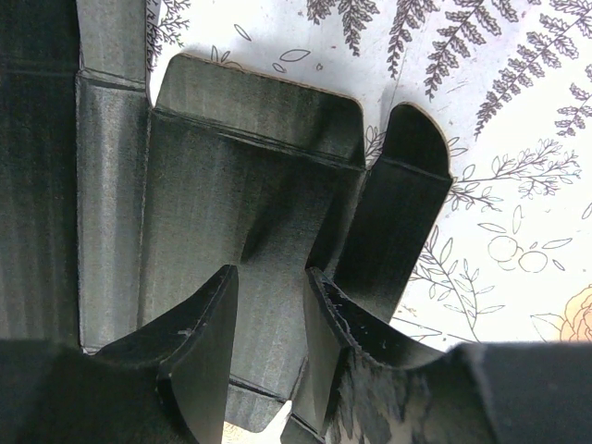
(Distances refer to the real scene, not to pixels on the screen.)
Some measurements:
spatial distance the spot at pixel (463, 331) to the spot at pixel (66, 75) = 17.2cm
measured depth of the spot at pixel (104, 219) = 15.9cm
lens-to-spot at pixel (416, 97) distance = 12.2cm
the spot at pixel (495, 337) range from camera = 14.8cm
